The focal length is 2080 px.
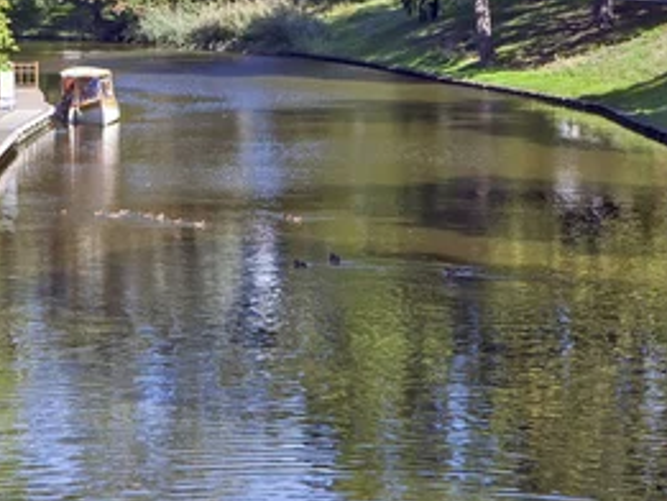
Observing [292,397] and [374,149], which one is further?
[374,149]

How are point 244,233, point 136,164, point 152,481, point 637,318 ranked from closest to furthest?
1. point 152,481
2. point 637,318
3. point 244,233
4. point 136,164

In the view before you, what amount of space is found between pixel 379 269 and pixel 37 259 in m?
7.42

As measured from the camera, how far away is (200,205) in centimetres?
5355

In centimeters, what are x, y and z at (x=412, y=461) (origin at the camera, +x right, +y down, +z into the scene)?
(104, 278, 2779)

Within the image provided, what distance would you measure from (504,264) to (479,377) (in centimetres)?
1159

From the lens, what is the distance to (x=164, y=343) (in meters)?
35.6

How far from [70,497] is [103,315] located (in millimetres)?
12510

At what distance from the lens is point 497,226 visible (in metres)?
50.4

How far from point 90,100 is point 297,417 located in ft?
153

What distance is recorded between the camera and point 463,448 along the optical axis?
28554 mm

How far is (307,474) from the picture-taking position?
27.0 m

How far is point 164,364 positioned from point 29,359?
229 cm

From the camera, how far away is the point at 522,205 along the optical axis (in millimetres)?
54100

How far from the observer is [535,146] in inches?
2703

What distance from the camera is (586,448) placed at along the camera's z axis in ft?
94.1

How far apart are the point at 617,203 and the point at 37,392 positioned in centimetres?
2617

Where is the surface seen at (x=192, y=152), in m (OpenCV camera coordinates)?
(-4.48, -3.13, 66.34)

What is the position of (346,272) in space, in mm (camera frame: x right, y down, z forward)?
(260, 446, 43158)

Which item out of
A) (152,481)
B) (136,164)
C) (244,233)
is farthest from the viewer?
(136,164)

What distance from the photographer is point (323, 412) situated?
30.6m

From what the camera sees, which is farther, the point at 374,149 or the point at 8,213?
the point at 374,149

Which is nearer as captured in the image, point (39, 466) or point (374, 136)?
point (39, 466)
